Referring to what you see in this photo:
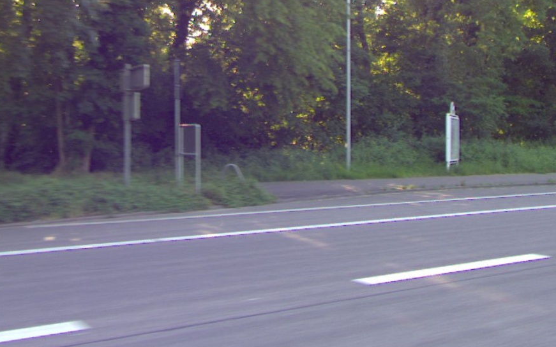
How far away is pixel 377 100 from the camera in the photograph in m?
34.1

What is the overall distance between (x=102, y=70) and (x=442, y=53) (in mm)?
20715

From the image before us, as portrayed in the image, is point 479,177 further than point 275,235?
Yes

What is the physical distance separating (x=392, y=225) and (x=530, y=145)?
24.4m

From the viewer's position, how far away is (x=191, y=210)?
1296 cm

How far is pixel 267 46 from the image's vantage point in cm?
1930

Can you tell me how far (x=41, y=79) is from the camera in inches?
733

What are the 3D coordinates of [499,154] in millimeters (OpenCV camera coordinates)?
(10150, -926, 31229)

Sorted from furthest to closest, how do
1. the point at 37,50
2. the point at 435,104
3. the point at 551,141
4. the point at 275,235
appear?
the point at 551,141, the point at 435,104, the point at 37,50, the point at 275,235

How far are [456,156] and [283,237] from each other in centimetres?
2317

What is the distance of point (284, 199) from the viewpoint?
1558 centimetres

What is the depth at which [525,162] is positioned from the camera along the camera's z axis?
30.3 m

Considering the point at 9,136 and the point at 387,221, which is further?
the point at 9,136

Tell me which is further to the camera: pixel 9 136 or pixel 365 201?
pixel 9 136

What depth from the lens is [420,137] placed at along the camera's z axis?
3018 centimetres

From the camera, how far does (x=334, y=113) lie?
35.4m

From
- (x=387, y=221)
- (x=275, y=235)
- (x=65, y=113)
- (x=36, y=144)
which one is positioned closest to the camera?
(x=275, y=235)

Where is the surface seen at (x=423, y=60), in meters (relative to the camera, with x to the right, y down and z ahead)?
(7.68, -5.89, 34.96)

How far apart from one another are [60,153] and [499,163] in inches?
773

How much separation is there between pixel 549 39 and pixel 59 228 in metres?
38.6

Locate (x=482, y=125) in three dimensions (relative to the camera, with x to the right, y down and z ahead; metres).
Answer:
(11.18, -2.65, 36.99)

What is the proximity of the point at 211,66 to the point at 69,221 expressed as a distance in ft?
38.0

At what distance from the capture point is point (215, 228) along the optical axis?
1017 cm
